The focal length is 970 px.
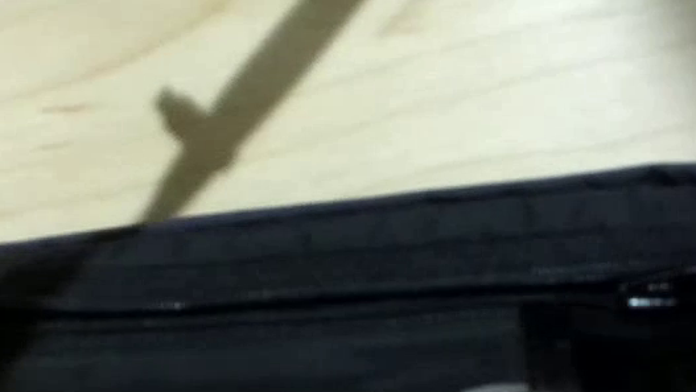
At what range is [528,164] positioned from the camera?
17.5 cm

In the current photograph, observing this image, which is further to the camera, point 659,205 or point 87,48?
point 87,48

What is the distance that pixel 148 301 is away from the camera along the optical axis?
17.2 cm

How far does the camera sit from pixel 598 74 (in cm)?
17.1

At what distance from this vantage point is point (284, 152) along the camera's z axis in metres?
0.19

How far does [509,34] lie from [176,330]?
0.08m

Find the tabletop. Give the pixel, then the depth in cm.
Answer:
(451, 62), 17.9 cm

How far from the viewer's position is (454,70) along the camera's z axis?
17.9cm

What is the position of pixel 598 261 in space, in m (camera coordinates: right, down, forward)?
(0.038, 0.010, 0.144)

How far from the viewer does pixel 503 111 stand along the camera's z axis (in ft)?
0.58

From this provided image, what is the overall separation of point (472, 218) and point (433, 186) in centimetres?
2.7

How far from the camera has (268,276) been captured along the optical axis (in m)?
0.16

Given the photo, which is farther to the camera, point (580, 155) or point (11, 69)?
point (11, 69)

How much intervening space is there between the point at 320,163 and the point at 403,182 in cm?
1.6

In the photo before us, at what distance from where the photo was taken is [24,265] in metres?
0.18

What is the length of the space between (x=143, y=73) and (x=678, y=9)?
0.10m

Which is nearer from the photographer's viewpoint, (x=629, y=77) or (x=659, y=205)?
(x=659, y=205)

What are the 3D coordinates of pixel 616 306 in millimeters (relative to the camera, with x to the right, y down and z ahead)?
(41, 17, 145)
